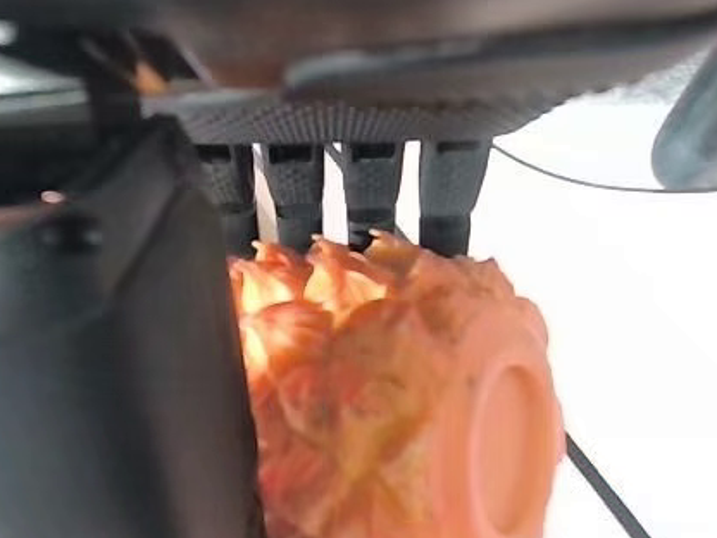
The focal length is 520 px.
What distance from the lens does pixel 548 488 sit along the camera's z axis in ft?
0.362

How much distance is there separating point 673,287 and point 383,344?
0.680m

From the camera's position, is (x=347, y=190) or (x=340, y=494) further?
(x=347, y=190)

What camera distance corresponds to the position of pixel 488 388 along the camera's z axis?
0.100 m

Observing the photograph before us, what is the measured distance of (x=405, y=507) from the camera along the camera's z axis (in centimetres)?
8.7

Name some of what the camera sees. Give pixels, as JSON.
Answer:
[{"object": "pineapple", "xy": [392, 447]}]

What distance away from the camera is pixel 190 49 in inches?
1.93

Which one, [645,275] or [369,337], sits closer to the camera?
[369,337]

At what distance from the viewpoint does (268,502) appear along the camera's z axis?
0.283 ft

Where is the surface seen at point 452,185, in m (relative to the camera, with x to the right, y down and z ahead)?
(0.021, -0.019, 0.118)

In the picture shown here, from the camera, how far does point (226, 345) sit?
2.54 inches

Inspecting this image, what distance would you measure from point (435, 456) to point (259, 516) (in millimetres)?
31

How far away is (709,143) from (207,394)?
301mm

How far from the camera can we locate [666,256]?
2.152 feet

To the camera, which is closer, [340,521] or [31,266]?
[31,266]

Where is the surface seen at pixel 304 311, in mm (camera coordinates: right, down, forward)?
(-11, 9, 107)

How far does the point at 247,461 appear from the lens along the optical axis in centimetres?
7.4

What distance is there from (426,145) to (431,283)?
0.101 feet
